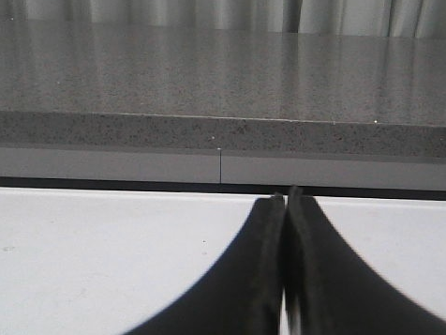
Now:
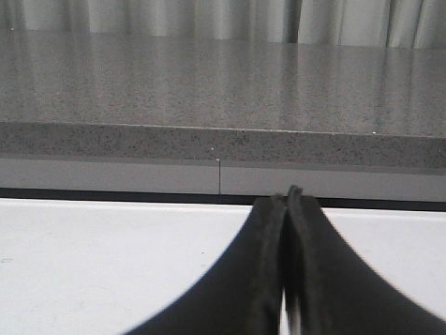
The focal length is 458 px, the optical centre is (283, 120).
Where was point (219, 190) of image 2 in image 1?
[220, 179]
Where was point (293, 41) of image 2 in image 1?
[294, 31]
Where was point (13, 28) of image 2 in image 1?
[13, 18]
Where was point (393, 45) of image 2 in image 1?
[394, 35]
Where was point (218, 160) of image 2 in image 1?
[219, 149]
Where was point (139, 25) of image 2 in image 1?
[139, 15]
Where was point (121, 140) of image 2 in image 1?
[122, 129]
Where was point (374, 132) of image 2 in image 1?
[375, 121]
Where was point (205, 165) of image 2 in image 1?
[206, 154]
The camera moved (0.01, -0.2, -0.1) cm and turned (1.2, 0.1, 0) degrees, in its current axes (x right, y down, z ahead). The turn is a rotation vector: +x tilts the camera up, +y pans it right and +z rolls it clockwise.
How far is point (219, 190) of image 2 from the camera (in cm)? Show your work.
Same point in image 1: (220, 179)
Lens distortion: small
With the camera's turn undone = (220, 179) rotated by (-1.2, -0.1, 0) degrees = (219, 189)
Parallax in y = 189 − 190 = -1 px, too small to triangulate
Estimated depth ≈ 55.4 cm
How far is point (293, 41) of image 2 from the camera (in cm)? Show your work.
Same point in image 1: (294, 31)
Lens distortion: small
With the camera's turn undone = (294, 31) rotated by (-1.2, -0.1, 0) degrees = (293, 41)
Parallax in x = 293 − 293 = 0 px, too small to triangulate
Estimated depth ≈ 112.3 cm
